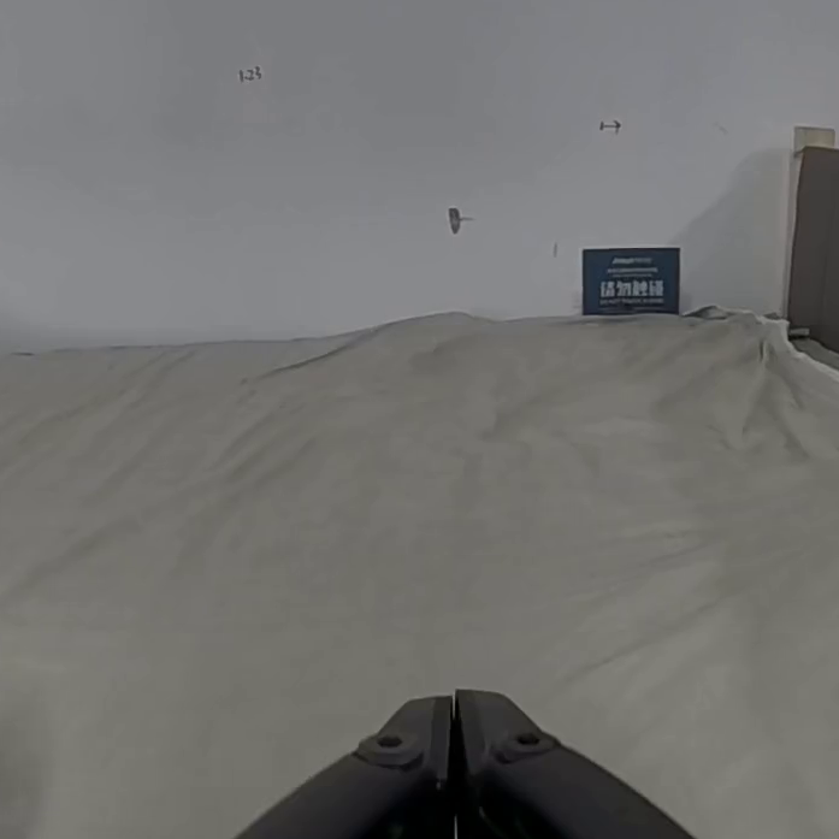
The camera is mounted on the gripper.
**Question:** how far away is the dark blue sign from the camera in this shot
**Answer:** 119.3 cm.

